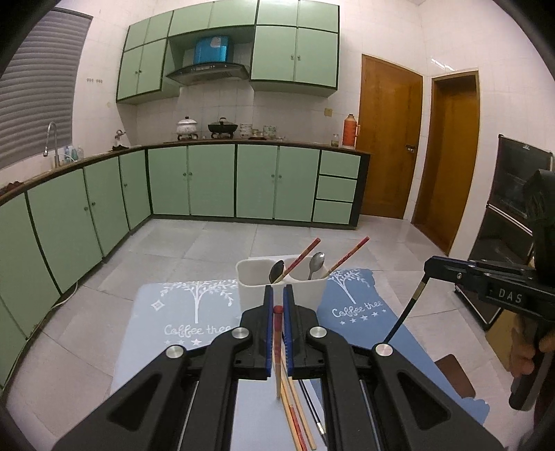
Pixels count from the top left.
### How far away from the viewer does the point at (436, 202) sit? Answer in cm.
210.8 centimeters

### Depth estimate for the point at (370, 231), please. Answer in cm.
210.4 centimeters

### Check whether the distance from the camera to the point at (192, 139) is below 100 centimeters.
no

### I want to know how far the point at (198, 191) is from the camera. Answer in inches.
74.9 inches

